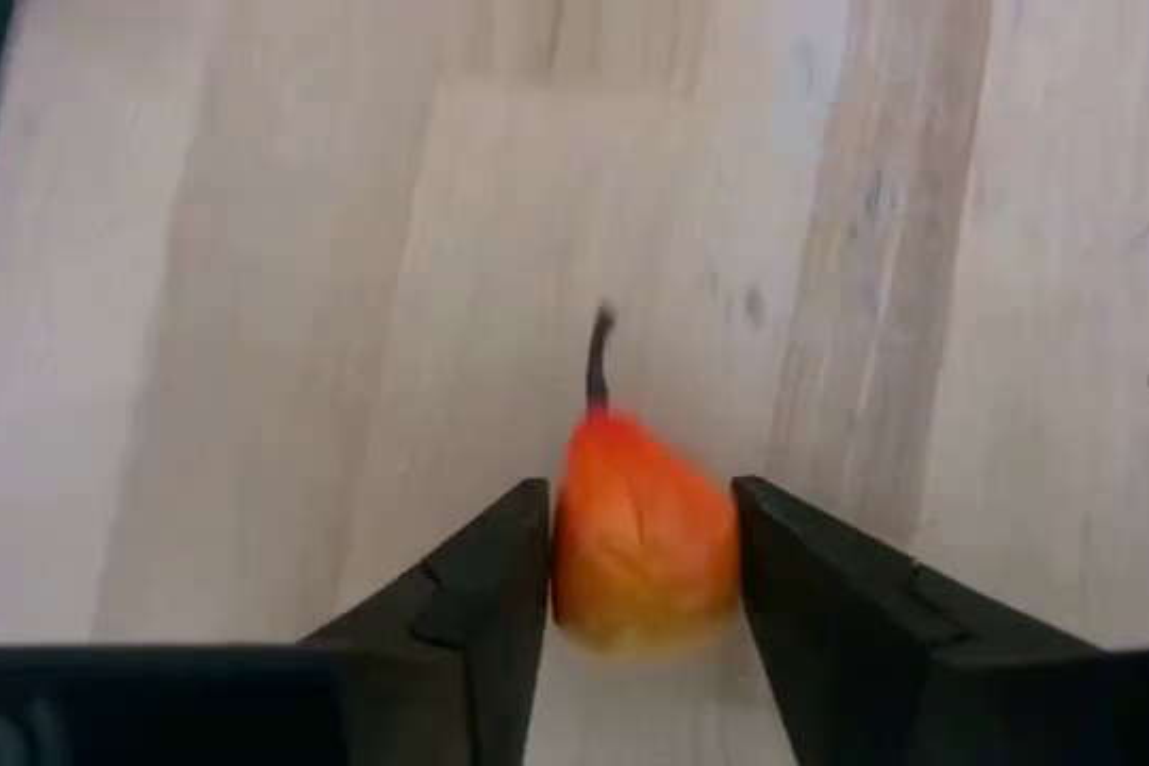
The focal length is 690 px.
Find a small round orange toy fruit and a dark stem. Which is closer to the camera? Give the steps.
Small round orange toy fruit: pixel (645, 520), depth ≈ 9.4 cm
Dark stem: pixel (598, 394), depth ≈ 11.7 cm
Comparison: 9.4 < 11.7
Closer: small round orange toy fruit
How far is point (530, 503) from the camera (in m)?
0.093
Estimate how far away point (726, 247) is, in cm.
11.7
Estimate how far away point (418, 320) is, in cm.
12.3
